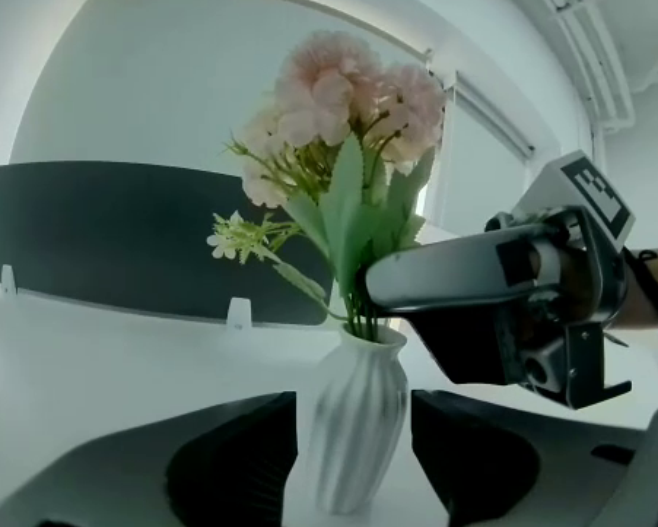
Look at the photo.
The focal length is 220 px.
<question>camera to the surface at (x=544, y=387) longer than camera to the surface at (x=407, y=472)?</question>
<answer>No.</answer>
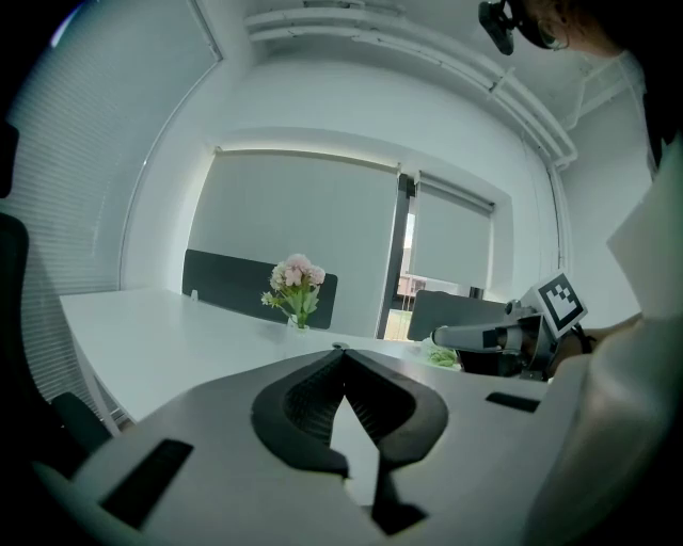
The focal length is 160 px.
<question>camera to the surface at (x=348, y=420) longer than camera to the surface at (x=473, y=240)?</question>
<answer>No.</answer>
